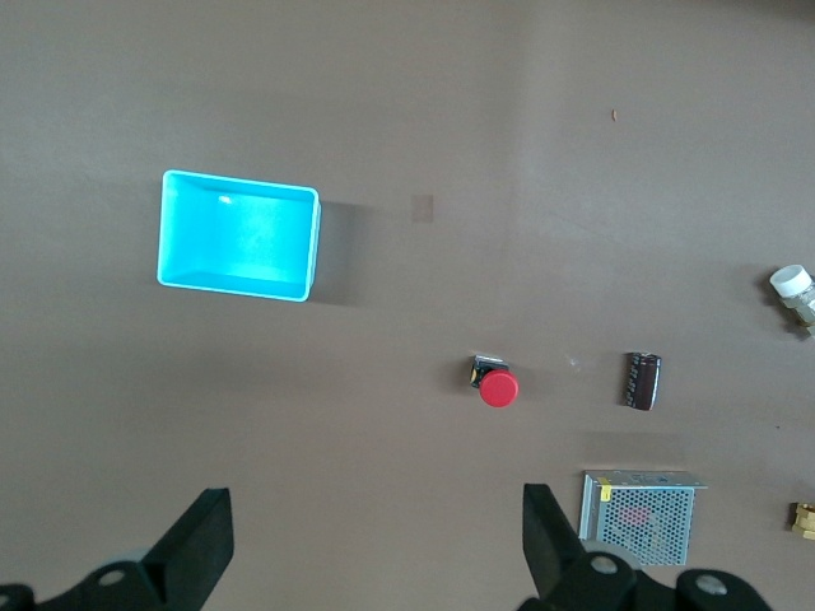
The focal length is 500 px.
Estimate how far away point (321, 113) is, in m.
0.52
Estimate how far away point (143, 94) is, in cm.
51.1
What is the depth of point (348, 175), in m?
0.53
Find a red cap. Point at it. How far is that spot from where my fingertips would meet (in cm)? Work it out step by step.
Where the fingertips would meet: pixel (380, 497), depth ~ 16.4 cm
Red cap: pixel (499, 385), depth ~ 49.1 cm
Ahead = object depth - fingertip depth = 49.1 - 16.4 = 32.7 cm
Right of the fingertips ~ 9.8 cm
Down from the fingertips ~ 1.1 cm
Distance = sqrt(ahead**2 + right**2 + down**2) = sqrt(32.7**2 + 9.8**2 + 1.1**2) = 34.2 cm
